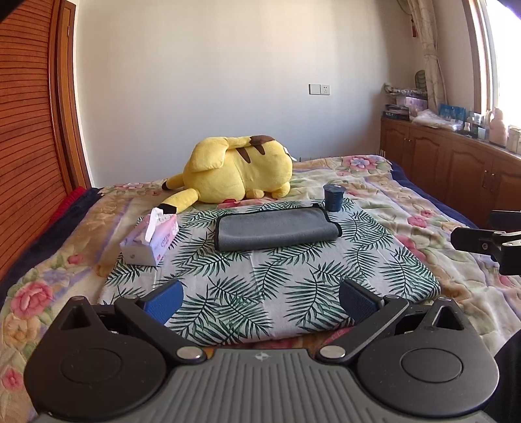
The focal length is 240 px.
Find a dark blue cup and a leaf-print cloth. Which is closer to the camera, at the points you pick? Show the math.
Dark blue cup: at (333, 196), depth: about 64.9 cm
Leaf-print cloth: at (267, 286), depth: about 41.6 cm
Comparison: 41.6 < 64.9
Answer: leaf-print cloth
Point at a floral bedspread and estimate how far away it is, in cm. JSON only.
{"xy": [407, 208], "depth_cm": 71.9}
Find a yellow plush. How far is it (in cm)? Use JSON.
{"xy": [238, 172], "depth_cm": 77.9}
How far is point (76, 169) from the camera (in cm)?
136.7
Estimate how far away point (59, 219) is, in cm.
59.7
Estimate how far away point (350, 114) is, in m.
1.692
